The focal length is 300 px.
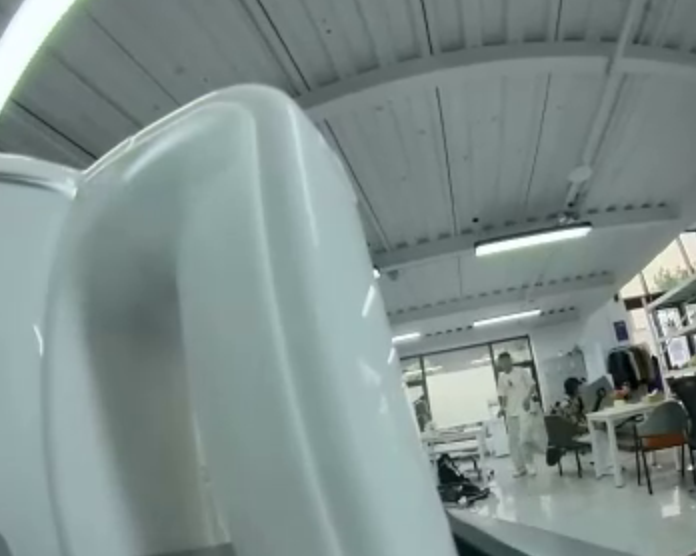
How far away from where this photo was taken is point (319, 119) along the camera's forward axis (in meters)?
1.902

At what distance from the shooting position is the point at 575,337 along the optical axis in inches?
158.46

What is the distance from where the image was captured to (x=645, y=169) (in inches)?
86.49

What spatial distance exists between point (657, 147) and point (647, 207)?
1.105 metres

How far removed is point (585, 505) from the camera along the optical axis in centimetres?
166.0

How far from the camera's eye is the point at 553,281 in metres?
4.332

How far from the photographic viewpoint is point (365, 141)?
2.320 m

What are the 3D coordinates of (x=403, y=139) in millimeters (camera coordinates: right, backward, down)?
(383, -2308, -1076)

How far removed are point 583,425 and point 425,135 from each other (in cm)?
362.8

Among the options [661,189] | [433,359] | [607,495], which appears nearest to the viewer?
[607,495]

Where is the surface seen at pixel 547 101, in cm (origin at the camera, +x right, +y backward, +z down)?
(134.1, -186.8, -138.6)

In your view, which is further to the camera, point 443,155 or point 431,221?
point 431,221

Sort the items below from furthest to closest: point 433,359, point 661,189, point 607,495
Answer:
point 433,359 > point 661,189 > point 607,495

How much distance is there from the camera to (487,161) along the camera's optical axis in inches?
96.01

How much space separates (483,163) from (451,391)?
12.124 ft

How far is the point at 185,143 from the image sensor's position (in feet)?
0.332

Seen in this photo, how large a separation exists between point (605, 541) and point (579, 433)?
6.313ft

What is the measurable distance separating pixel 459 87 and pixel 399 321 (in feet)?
11.896

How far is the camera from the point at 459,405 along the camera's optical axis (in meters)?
4.495

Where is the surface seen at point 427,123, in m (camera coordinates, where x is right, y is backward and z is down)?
(0.529, -2.166, -1.159)

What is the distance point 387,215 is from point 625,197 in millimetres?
2690

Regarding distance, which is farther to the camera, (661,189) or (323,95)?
(661,189)
